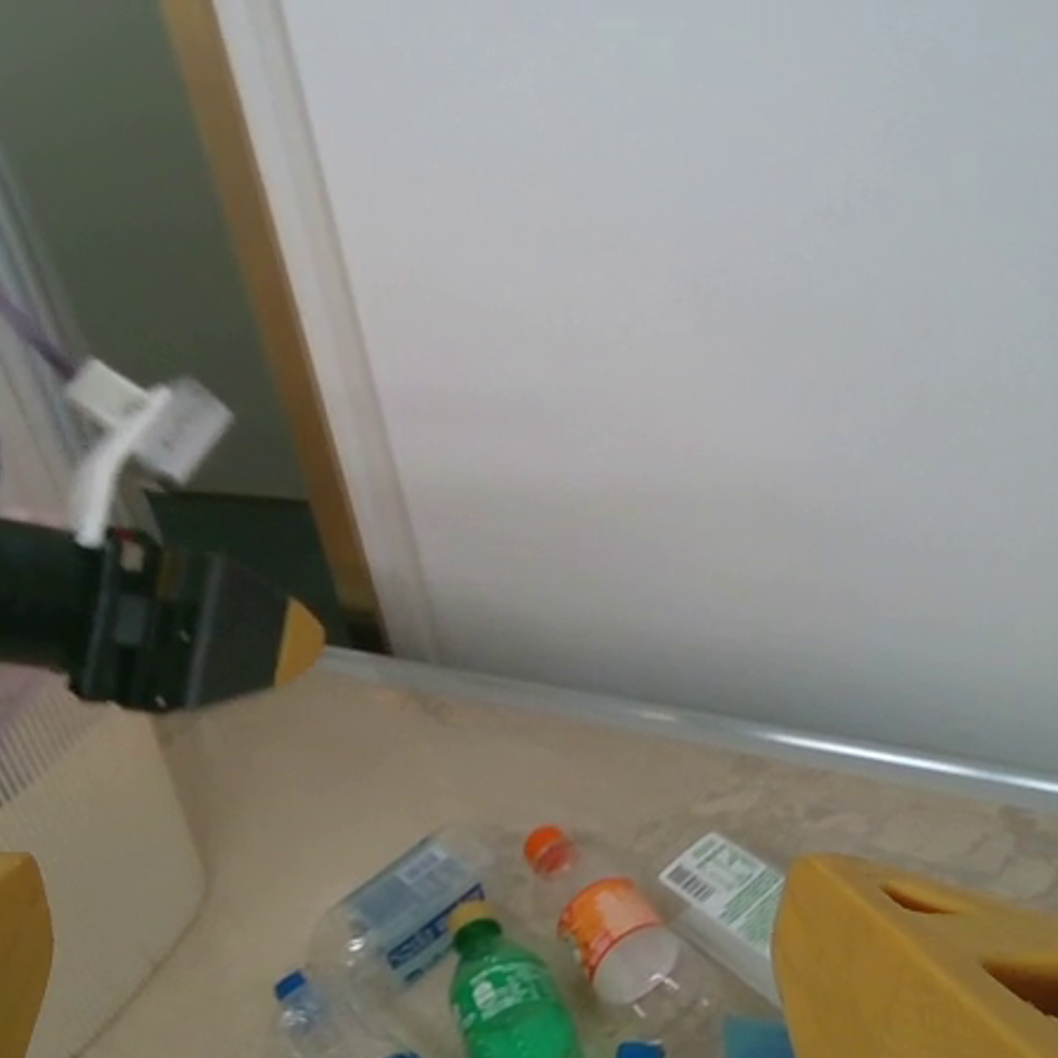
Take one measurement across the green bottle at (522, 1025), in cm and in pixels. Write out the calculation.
Physical size ≈ 5.8 cm
Opposite edges: (466, 1046), (566, 1009)
Size in pixels = √((566 - 466)² + (1046 - 1009)²) = 107 px
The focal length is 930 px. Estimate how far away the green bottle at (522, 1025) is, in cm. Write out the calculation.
Depth = focal length · physical size / size in pixels = 930 · 5.8 / 107 = 50.4 cm
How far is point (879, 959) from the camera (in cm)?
7.5
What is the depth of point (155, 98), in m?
2.581
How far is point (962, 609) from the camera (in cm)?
65.9
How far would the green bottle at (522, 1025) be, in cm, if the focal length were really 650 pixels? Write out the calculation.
Depth = focal length · physical size / size in pixels = 650 · 5.8 / 107 = 35.2 cm
